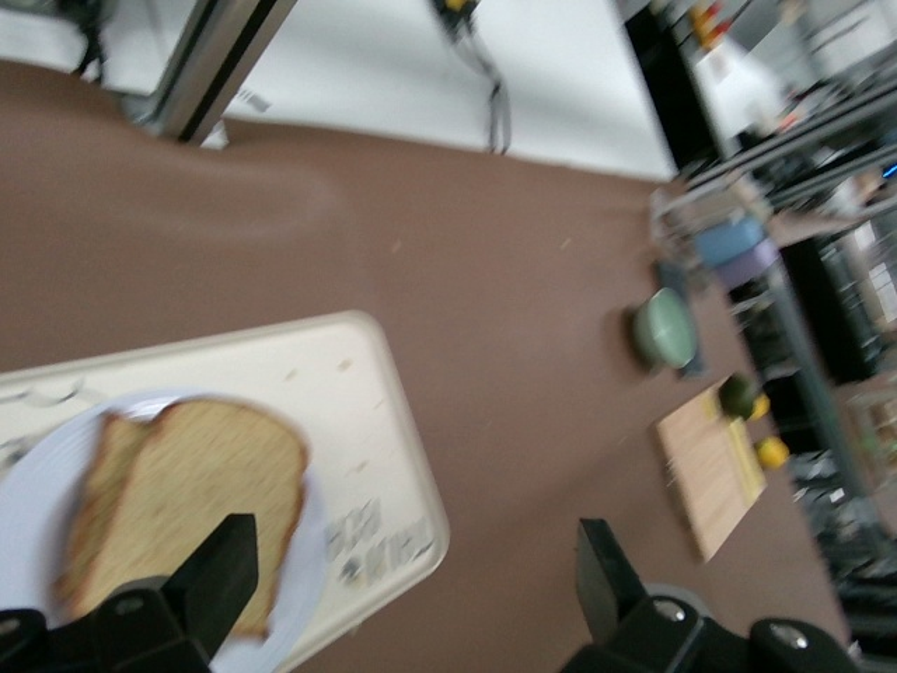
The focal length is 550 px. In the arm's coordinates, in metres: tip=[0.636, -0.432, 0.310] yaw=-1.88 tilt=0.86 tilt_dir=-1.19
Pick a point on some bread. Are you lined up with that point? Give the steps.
Bread: pixel (122, 435)
Going straight down, the gripper lands at: (144, 573)
Offset right in the image: about -0.041 m
Offset up in the image: about 0.080 m
Image right, in the arm's axes = (cos(yaw), sin(yaw)) = (cos(-1.88), sin(-1.88)) = (-0.304, -0.953)
Image up, in the arm's axes = (-sin(yaw), cos(yaw)) = (0.953, -0.304)
Move = offset right * image right + offset up * image up = -0.041 * (-0.304, -0.953) + 0.080 * (0.953, -0.304) = (0.089, 0.015) m
Goal = tip + move = (0.636, -0.432) + (0.089, 0.015) = (0.725, -0.417) m
Length of the move = sqrt(0.089^2 + 0.015^2) = 0.090 m
Lined up (within 0.02 m)? 0.090 >= 0.02, so no
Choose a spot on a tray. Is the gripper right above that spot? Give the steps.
Tray: pixel (323, 370)
Going straight down, the gripper lands at: (144, 573)
Offset right in the image: about 0.121 m
Offset up in the image: about 0.178 m
Image right, in the arm's axes = (cos(yaw), sin(yaw)) = (cos(-1.88), sin(-1.88)) = (-0.304, -0.953)
Image up, in the arm's axes = (-sin(yaw), cos(yaw)) = (0.953, -0.304)
Move = offset right * image right + offset up * image up = 0.121 * (-0.304, -0.953) + 0.178 * (0.953, -0.304) = (0.133, -0.169) m
Goal = tip + move = (0.636, -0.432) + (0.133, -0.169) = (0.769, -0.601) m
Length of the move = sqrt(0.133^2 + (-0.169)^2) = 0.215 m
Lined up (within 0.02 m)? 0.215 >= 0.02, so no
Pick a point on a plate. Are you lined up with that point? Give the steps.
Plate: pixel (38, 494)
Going straight down, the gripper lands at: (144, 573)
Offset right in the image: about -0.073 m
Offset up in the image: about 0.045 m
Image right, in the arm's axes = (cos(yaw), sin(yaw)) = (cos(-1.88), sin(-1.88)) = (-0.304, -0.953)
Image up, in the arm's axes = (-sin(yaw), cos(yaw)) = (0.953, -0.304)
Move = offset right * image right + offset up * image up = -0.073 * (-0.304, -0.953) + 0.045 * (0.953, -0.304) = (0.065, 0.056) m
Goal = tip + move = (0.636, -0.432) + (0.065, 0.056) = (0.701, -0.376) m
Length of the move = sqrt(0.065^2 + 0.056^2) = 0.086 m
Lined up (within 0.02 m)? 0.086 >= 0.02, so no
